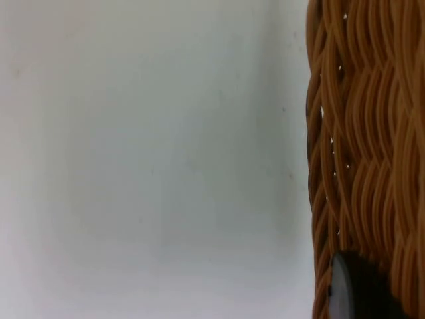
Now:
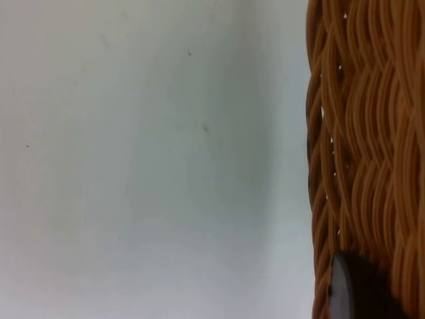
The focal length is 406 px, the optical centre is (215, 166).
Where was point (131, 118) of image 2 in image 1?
[232, 163]
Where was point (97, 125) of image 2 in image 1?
[206, 165]
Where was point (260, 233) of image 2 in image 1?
hidden
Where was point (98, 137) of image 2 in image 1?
[205, 175]
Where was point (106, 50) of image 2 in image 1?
[220, 105]
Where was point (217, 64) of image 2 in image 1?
[305, 125]
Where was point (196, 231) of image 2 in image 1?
[274, 270]
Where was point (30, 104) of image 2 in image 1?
[159, 142]
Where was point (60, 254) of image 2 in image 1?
[164, 270]
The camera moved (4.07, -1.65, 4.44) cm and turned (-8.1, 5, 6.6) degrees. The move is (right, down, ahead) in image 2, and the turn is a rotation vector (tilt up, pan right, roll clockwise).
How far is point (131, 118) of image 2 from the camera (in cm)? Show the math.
Same point in image 1: (232, 163)
Lens distortion: small
Corrected for the turn = (232, 163) rotated by (8.1, -5, -6.6) degrees = (193, 105)
Parallax in x = 193 - 131 = 62 px
Pixels from centre = 193 - 215 = -22 px
Depth = (focal length * move right - pixels from centre * move ahead) / parallax = (406 * 4.07 - (-22) * 4.44) / 62 = (1652.42 - (-97.68)) / 62 = 1750.1 / 62 = 28.2 cm
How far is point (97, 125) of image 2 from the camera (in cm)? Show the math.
Same point in image 1: (206, 165)
Lens distortion: small
Corrected for the turn = (206, 165) rotated by (8.1, -5, -6.6) degrees = (167, 110)
Parallax in x = 167 - 97 = 70 px
Pixels from centre = 167 - 215 = -48 px
Depth = (focal length * move right - pixels from centre * move ahead) / parallax = (406 * 4.07 - (-48) * 4.44) / 70 = (1652.42 - (-213.12)) / 70 = 1865.54 / 70 = 26.7 cm
